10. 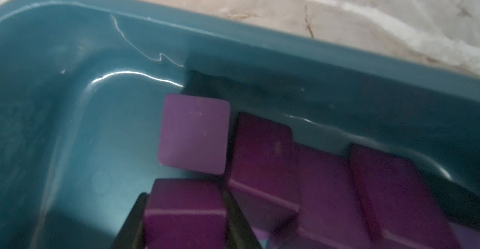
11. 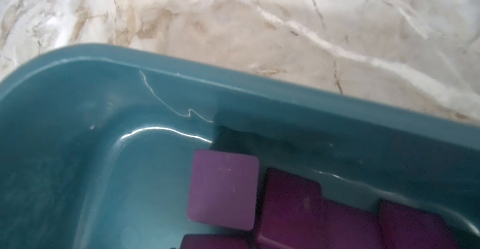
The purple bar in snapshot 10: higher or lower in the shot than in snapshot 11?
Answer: Higher.
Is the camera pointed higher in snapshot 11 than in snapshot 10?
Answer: Yes.
